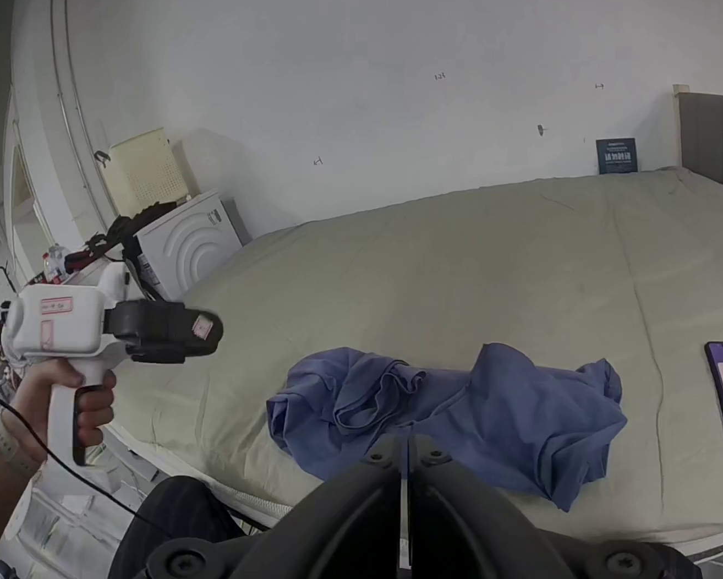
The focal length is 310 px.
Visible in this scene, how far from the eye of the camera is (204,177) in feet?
5.644

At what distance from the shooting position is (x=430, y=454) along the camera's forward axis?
0.282ft

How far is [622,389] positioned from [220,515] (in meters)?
0.581

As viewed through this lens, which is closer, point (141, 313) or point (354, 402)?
point (141, 313)

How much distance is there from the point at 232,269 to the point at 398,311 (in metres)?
0.900

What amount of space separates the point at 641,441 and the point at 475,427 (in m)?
0.183

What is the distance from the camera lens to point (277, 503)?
33.0cm

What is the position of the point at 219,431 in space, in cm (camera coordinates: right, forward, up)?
(-23.2, 43.5, -21.9)

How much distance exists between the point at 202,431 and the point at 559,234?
79.4 cm

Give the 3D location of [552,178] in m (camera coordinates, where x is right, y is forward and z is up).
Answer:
(0.701, 0.976, 0.430)

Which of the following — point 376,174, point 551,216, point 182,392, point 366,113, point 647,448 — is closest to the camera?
point 647,448

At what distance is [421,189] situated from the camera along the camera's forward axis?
129.2 cm

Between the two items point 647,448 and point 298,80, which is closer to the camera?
point 647,448

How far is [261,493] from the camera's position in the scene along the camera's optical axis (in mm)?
345

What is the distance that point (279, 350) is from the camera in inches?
22.79

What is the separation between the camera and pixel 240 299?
900 mm

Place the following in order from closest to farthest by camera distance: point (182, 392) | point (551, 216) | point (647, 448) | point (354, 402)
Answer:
point (647, 448) < point (354, 402) < point (182, 392) < point (551, 216)

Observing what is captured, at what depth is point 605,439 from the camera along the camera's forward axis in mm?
164

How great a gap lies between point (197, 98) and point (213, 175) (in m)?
0.480

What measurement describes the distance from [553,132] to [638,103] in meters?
0.396

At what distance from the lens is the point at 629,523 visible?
0.147 m

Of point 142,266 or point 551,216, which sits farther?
point 142,266

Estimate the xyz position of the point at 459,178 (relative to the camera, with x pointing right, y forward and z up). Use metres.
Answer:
(0.394, 1.202, 0.468)
